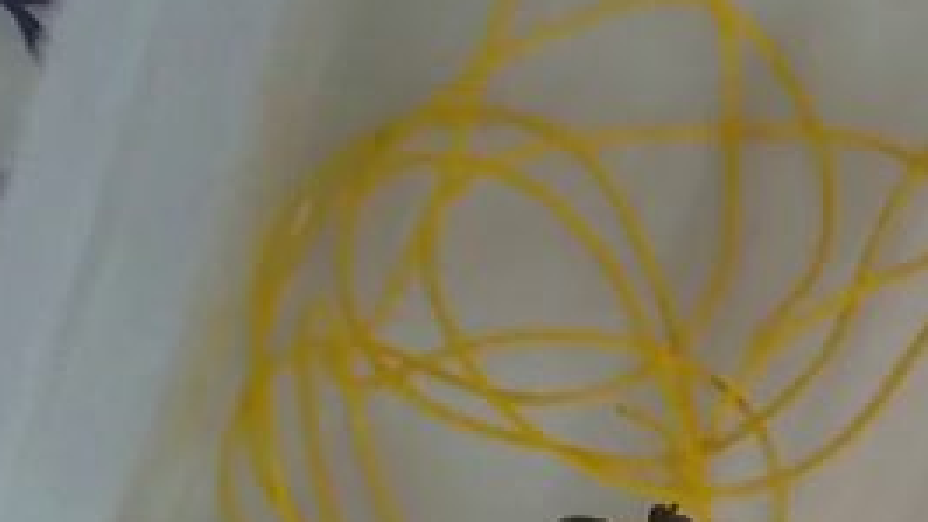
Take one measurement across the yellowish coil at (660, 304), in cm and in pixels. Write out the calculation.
Real size ≈ 9.3 cm
Opposite edges: (406, 114), (849, 446)
Size in the image = √((849 - 406)² + (446 - 114)²) = 554 px
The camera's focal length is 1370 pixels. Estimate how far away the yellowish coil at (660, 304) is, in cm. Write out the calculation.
Distance from the camera = focal length × real size / size in the image = 1370 × 9.3 / 554 = 23.0 cm
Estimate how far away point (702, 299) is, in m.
0.230
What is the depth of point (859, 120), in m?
0.223
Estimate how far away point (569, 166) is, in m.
0.222
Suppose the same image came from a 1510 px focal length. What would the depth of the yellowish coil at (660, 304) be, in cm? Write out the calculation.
Distance from the camera = focal length × real size / size in the image = 1510 × 9.3 / 554 = 25.3 cm
